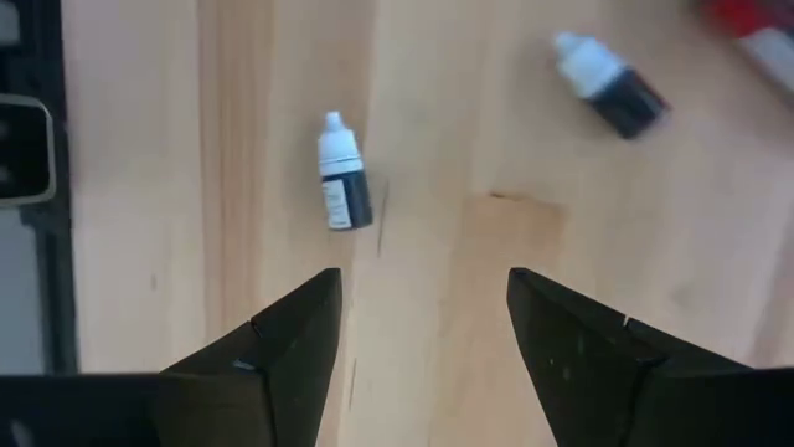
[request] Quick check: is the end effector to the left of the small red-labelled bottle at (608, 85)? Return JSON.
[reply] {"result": true}
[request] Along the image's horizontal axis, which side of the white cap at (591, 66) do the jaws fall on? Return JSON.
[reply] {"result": "left"}
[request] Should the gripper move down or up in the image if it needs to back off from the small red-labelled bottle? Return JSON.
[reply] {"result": "down"}
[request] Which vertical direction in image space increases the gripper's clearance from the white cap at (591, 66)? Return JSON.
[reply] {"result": "down"}
